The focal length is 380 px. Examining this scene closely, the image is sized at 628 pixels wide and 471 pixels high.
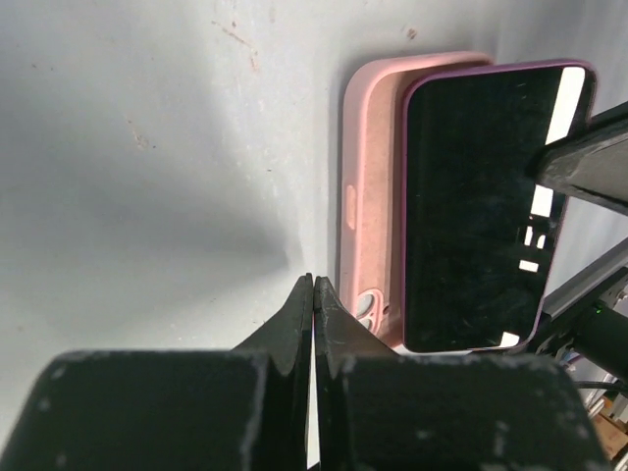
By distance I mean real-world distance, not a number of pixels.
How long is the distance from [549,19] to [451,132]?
0.313 ft

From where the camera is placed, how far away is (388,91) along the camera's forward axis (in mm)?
145

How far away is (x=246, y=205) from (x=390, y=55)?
0.254 feet

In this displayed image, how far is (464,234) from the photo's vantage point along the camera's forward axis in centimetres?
17.4

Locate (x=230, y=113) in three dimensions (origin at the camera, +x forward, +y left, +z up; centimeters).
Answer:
(11.9, 2.7, 3.9)

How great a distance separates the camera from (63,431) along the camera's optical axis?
0.03 metres

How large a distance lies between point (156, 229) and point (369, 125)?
3.38 inches

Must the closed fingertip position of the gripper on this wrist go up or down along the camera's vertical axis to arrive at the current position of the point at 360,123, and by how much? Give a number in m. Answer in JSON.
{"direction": "up", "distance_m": 0.059}

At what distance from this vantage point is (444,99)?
5.68 inches

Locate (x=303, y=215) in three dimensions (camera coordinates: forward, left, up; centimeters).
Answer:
(15.3, 0.5, 0.9)

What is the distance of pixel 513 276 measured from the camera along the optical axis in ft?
0.61

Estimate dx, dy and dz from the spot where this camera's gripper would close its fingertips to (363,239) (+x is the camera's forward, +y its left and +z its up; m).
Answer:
(0.026, -0.023, 0.017)

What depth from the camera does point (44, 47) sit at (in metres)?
0.09

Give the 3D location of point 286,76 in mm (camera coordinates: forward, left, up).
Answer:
(123, 10, 52)

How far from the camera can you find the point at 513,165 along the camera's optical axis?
157 mm

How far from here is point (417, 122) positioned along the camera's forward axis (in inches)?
5.84

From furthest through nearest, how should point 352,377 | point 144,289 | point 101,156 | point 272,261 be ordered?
point 272,261 > point 144,289 > point 101,156 > point 352,377

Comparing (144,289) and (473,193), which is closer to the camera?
(144,289)

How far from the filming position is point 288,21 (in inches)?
4.57

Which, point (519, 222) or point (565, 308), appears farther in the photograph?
point (565, 308)

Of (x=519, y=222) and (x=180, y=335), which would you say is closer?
(x=180, y=335)

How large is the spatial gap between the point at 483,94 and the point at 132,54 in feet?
0.39

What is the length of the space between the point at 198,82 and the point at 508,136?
11.8 cm

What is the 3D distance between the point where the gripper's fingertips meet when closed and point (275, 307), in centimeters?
2.7

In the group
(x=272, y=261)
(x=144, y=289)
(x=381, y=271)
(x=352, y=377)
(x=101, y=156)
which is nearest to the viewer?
(x=352, y=377)

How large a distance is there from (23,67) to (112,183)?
33 millimetres

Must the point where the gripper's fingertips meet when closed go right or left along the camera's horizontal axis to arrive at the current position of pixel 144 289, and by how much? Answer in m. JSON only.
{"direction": "left", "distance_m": 0.056}
